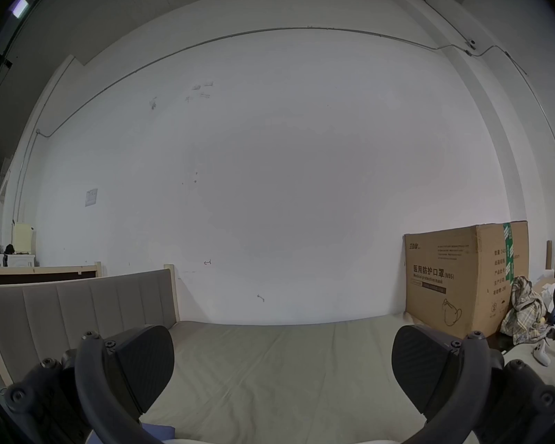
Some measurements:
From this vantage point, how far off is point column 134, row 287? Reply in plain English. Looks like 0.787 m.
Distance of point column 144, row 127 from the lens? Reply in plain English. It's roughly 1.408 m from the lens.
please estimate depth for point column 190, row 253
Reply in plain English. 1.204 m.
Is the camera more than 3 m away from point column 241, row 178? No.
